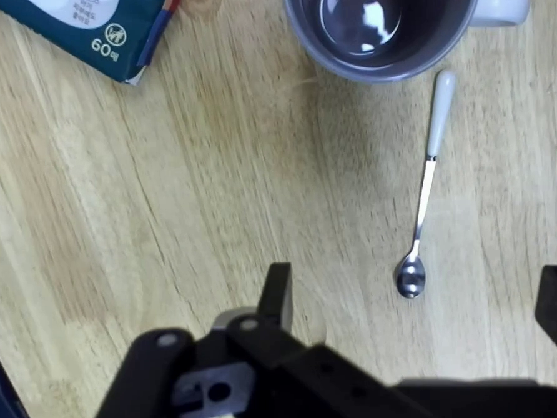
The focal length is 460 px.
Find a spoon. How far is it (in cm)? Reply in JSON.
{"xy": [408, 273], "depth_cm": 36.5}
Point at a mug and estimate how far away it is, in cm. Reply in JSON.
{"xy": [375, 39], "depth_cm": 31.5}
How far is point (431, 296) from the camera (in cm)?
38.2
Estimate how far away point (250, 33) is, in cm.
31.7
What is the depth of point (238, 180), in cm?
35.1
